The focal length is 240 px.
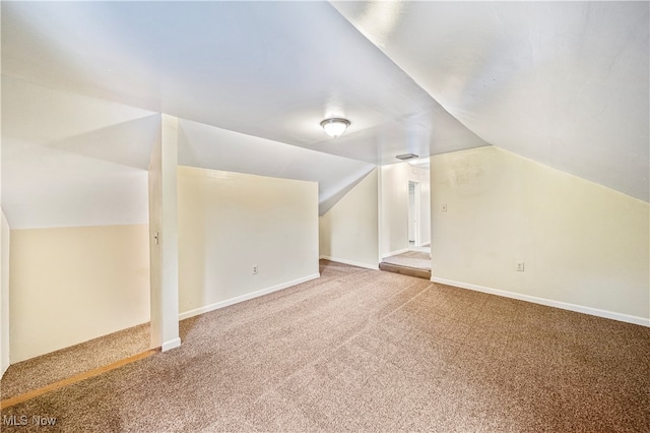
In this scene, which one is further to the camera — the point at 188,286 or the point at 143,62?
the point at 188,286

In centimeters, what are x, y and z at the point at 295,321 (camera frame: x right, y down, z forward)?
(-32, 114, 262)

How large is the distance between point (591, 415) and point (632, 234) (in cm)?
217

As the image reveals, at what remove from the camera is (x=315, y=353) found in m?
2.04

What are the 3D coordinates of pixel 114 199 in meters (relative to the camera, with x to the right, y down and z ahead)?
(-2.27, -0.18, 2.60)

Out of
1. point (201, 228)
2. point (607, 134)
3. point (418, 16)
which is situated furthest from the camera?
point (201, 228)

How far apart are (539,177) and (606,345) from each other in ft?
5.97

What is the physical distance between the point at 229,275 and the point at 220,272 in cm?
12

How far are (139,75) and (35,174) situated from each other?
4.63ft

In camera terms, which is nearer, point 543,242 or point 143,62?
point 143,62

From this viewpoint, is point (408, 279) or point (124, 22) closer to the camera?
point (124, 22)

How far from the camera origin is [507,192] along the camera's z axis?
126 inches

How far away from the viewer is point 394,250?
5457mm

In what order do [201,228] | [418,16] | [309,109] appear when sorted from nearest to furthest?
[418,16], [309,109], [201,228]

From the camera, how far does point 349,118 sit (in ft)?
7.41

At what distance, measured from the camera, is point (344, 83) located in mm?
1641

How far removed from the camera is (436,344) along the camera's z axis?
2.16 meters

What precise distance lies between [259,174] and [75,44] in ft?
7.26

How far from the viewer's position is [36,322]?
2377 mm

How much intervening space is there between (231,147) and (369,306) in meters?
2.50

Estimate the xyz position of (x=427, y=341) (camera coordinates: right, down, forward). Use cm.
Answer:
(94, 114, 221)

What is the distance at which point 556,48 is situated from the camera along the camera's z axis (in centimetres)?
87

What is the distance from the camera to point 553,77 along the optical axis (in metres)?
1.06
